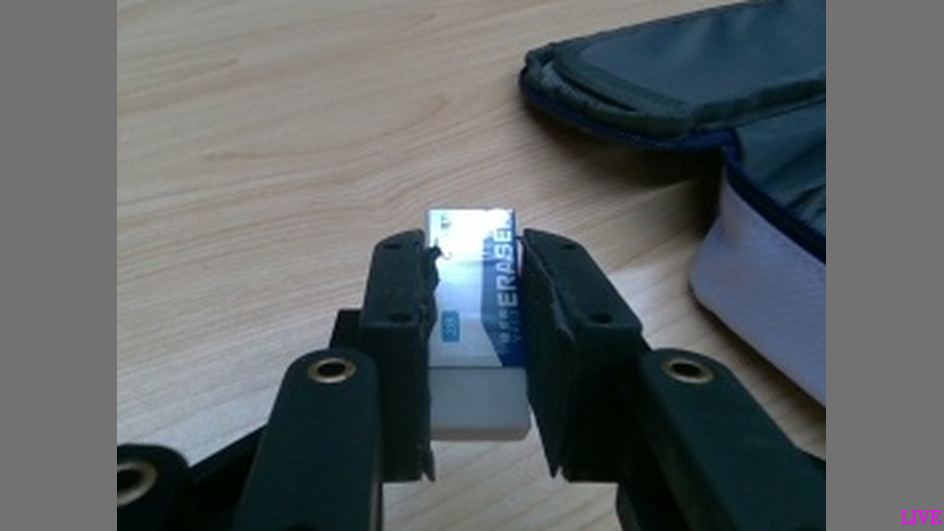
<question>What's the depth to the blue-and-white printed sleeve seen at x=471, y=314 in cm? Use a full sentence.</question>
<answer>The range from the camera to the blue-and-white printed sleeve seen at x=471, y=314 is 9.4 cm.</answer>
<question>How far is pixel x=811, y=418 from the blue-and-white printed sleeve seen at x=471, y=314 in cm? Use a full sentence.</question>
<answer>Pixel x=811, y=418 and the blue-and-white printed sleeve seen at x=471, y=314 sit about 12.8 cm from each other.</answer>
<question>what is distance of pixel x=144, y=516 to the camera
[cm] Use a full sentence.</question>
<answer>The camera is separated from pixel x=144, y=516 by 5.1 cm.</answer>
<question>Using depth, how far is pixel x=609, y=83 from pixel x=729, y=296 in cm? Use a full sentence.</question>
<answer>From pixel x=609, y=83 to pixel x=729, y=296 it is 8.7 cm.</answer>
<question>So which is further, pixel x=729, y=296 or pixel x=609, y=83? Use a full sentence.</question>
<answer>Seen from the camera, of pixel x=729, y=296 and pixel x=609, y=83 the further one is pixel x=609, y=83.</answer>
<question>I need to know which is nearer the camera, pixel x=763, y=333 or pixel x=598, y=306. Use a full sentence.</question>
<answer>Measured from the camera, the closer of pixel x=763, y=333 and pixel x=598, y=306 is pixel x=598, y=306.</answer>
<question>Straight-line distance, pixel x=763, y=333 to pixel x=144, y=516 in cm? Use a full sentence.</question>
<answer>Taking depth into account, pixel x=763, y=333 and pixel x=144, y=516 are 15.8 cm apart.</answer>
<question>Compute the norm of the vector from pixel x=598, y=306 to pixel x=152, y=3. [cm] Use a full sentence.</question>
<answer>Taking depth into account, pixel x=598, y=306 and pixel x=152, y=3 are 28.4 cm apart.</answer>
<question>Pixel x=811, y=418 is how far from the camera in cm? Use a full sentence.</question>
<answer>In this image, the depth of pixel x=811, y=418 is roughly 17.2 cm.</answer>
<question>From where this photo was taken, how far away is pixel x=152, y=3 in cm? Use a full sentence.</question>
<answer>Pixel x=152, y=3 lies at roughly 26.2 cm from the camera.</answer>
